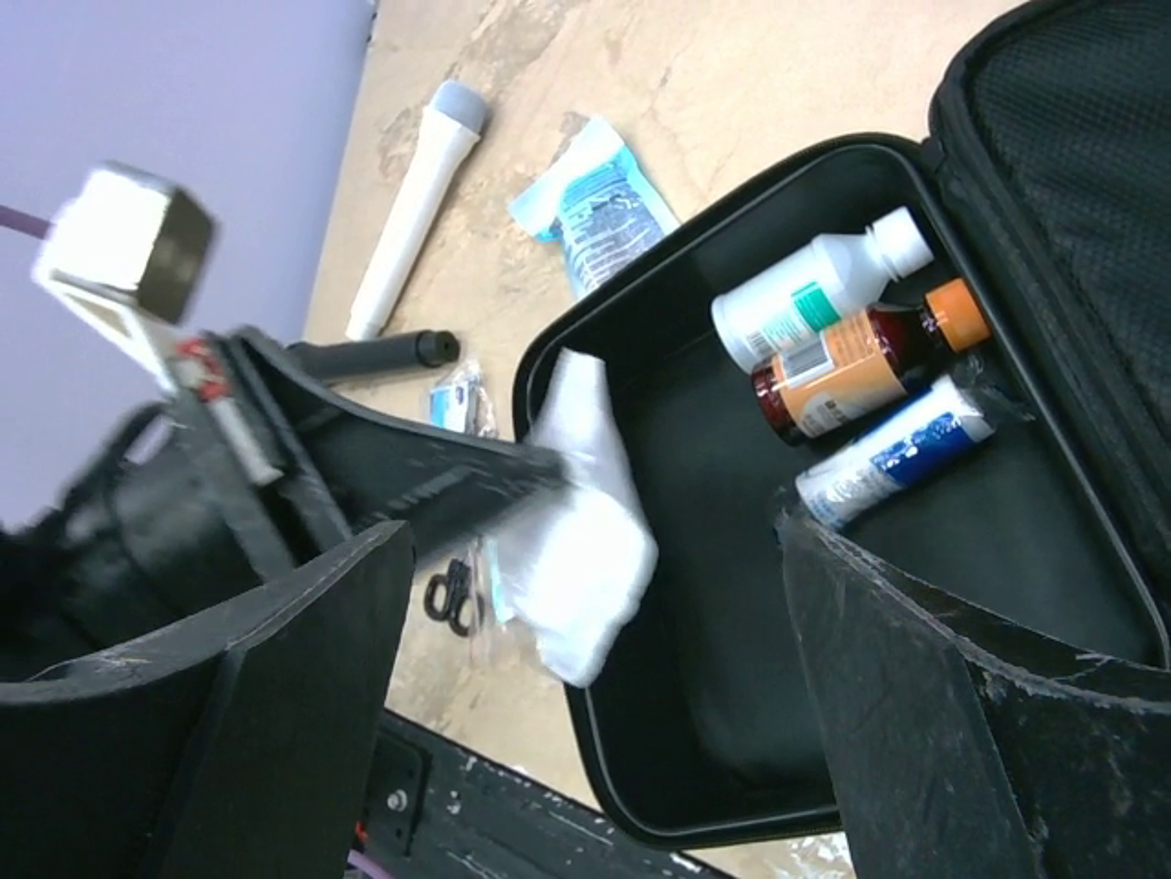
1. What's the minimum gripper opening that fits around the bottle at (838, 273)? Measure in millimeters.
about 37 millimetres
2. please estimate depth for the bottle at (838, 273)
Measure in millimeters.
about 323 millimetres
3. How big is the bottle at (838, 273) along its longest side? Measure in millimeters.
about 99 millimetres
